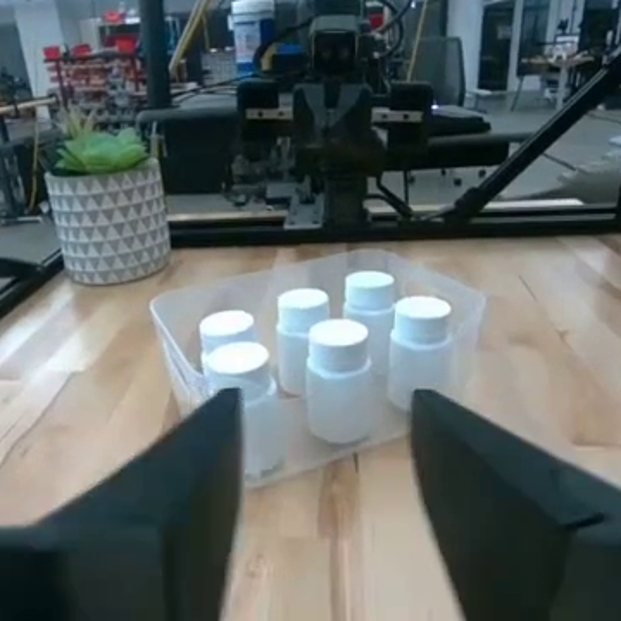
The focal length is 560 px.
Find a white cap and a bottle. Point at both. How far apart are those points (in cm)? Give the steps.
White cap: at (338, 335), depth ≈ 33.5 cm
Bottle: at (420, 361), depth ≈ 35.0 cm
Gap in the image plane ≈ 5.5 cm
Depth gap = 35.0 - 33.5 = 1.5 cm
Straight-line distance = √(gap in the image plane² + depth gap²) = √(5.5² + 1.5²) = 5.7 cm
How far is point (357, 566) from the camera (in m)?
0.27
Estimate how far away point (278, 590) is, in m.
0.27
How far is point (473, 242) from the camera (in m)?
0.70
